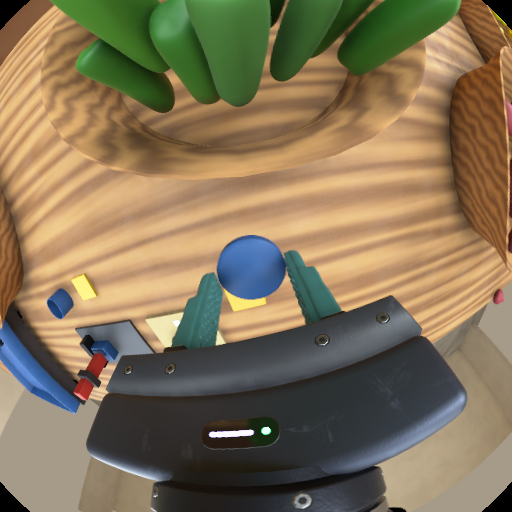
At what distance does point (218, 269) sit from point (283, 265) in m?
0.048

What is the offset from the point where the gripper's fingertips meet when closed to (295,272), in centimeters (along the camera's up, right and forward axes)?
(0.3, 2.6, -3.4)

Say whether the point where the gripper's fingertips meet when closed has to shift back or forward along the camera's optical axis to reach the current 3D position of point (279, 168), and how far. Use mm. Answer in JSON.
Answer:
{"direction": "back", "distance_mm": 22}

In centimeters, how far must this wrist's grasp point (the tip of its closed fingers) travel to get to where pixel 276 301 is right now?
19.8

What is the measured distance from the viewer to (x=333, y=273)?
319mm

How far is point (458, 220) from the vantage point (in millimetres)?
286

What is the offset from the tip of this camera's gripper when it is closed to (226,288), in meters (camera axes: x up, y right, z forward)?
(-0.012, -0.020, 0.004)

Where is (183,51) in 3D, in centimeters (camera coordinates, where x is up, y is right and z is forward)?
(9.6, -3.4, 5.8)

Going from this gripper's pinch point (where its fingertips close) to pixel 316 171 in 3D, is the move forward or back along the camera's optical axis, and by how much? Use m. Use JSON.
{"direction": "forward", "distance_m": 0.100}

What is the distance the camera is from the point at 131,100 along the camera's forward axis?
7.32 inches

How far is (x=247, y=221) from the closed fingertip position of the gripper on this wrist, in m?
0.140

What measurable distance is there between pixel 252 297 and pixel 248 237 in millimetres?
48

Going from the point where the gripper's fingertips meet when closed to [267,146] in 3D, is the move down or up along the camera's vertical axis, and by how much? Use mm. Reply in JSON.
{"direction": "up", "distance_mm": 103}

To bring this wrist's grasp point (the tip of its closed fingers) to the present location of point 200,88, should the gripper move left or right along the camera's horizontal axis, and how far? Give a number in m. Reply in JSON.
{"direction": "left", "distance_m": 0.035}

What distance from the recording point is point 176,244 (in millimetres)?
287

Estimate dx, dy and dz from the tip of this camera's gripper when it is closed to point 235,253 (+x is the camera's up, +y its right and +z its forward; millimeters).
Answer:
(15, -11, -8)

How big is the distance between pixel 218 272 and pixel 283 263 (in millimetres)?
48

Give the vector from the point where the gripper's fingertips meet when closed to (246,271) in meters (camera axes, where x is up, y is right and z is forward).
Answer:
(0.002, -0.004, -0.002)

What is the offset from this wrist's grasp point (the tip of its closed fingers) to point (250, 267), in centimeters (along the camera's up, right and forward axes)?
(0.5, -0.1, -0.3)

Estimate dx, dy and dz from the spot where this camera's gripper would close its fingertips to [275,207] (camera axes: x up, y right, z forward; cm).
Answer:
(7.8, 2.9, 11.9)
